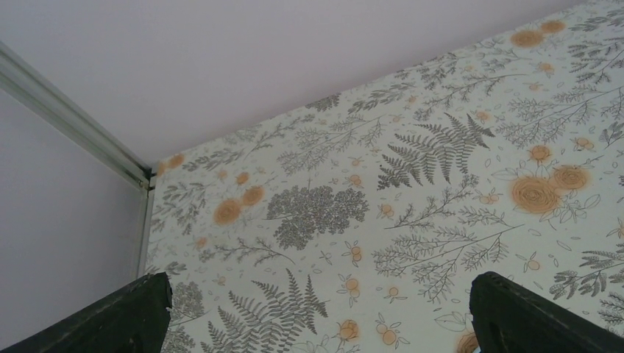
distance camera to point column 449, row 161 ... 15.0 in
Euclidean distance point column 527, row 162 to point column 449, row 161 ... 3.2 in
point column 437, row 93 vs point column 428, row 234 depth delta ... 4.3 in
